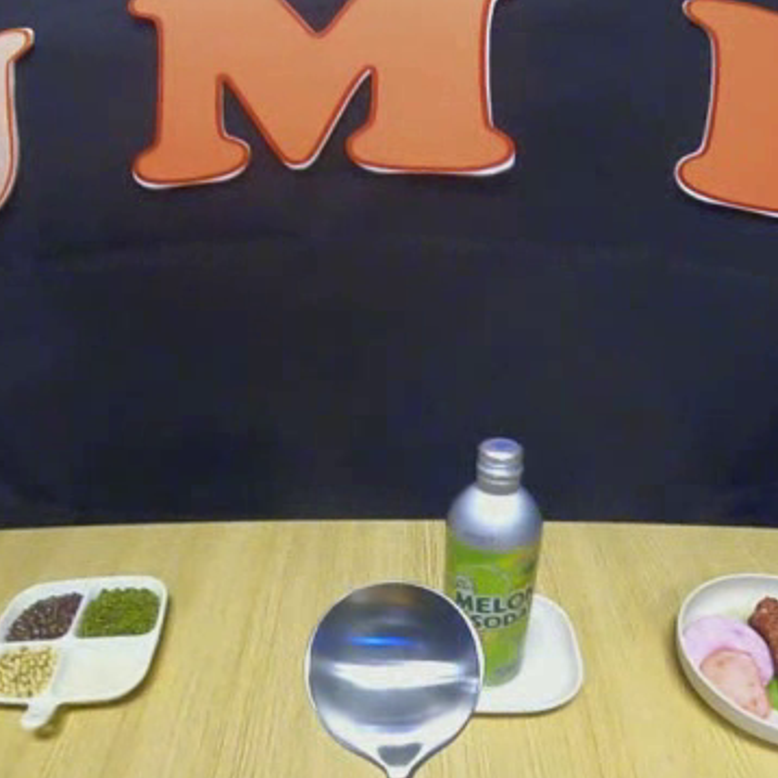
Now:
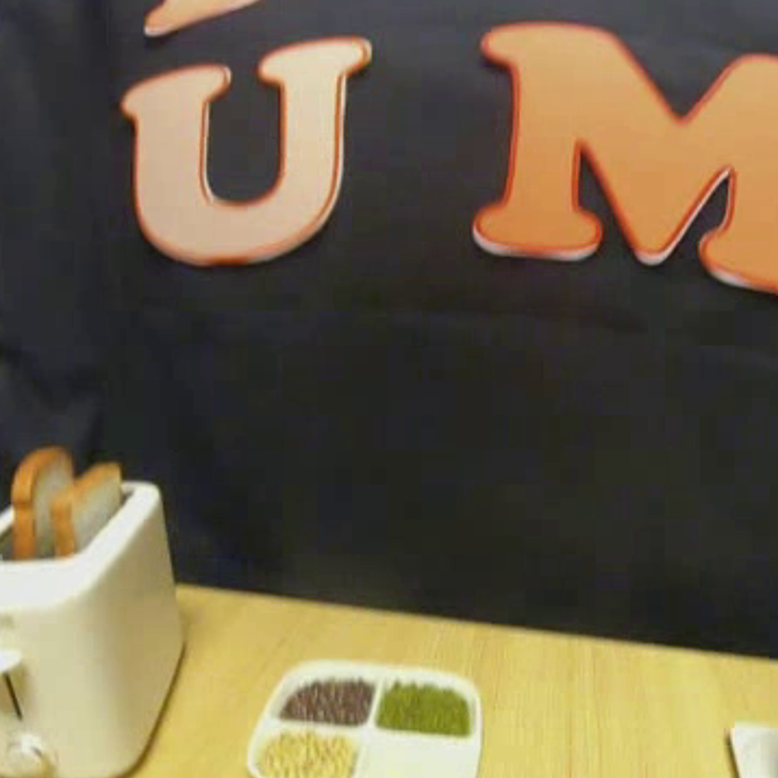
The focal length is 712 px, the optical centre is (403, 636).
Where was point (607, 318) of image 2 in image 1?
[276, 228]
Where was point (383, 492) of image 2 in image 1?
[104, 418]
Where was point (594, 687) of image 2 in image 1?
[287, 574]
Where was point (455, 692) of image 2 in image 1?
[149, 592]
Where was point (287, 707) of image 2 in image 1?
[11, 630]
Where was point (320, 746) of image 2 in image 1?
[30, 660]
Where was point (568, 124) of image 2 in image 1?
[208, 60]
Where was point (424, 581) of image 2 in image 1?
[160, 491]
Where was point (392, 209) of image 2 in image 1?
[70, 168]
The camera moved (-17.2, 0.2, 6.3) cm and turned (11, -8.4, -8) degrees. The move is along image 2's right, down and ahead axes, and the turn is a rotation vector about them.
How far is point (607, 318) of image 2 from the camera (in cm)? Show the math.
In image 1: (276, 228)
Lens distortion: too large to triangulate
Depth by eye ≈ 55.9 cm
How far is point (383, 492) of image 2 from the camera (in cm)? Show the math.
In image 1: (104, 418)
Lens distortion: too large to triangulate
Depth by eye ≈ 73.7 cm
